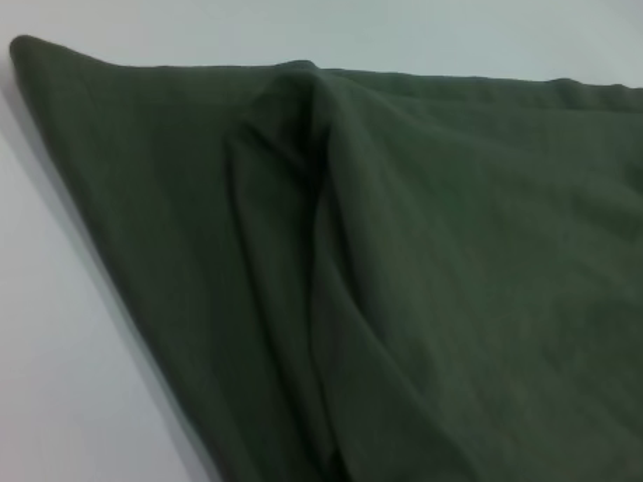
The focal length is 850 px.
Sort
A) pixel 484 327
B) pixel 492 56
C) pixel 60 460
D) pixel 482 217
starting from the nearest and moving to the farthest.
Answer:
pixel 60 460
pixel 484 327
pixel 482 217
pixel 492 56

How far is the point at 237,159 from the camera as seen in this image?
0.30 metres

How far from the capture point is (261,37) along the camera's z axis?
0.37 metres

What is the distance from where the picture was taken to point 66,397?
0.696ft

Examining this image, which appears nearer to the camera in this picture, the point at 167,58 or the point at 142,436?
the point at 142,436

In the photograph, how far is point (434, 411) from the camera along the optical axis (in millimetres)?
264

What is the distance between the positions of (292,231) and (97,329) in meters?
0.08

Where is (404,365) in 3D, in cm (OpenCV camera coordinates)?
(2.6, 3.9, 26.9)

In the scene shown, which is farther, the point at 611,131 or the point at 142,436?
the point at 611,131

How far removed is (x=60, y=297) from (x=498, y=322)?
16.9 centimetres

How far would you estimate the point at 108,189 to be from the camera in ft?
0.85

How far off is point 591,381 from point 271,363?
14.6 cm

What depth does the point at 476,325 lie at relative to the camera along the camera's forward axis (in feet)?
1.04

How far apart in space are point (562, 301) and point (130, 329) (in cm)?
19.7

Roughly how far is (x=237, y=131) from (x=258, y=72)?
51 millimetres

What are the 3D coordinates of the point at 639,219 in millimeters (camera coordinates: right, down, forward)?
(164, -11, 448)

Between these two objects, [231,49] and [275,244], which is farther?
[231,49]

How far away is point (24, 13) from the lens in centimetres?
29.6

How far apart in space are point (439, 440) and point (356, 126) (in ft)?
0.37

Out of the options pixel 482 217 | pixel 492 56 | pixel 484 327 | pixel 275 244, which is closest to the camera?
pixel 275 244

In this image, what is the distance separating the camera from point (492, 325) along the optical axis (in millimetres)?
323

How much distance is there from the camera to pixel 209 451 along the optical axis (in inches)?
8.84

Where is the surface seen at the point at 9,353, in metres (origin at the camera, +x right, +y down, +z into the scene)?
(-0.077, 0.028, 0.211)
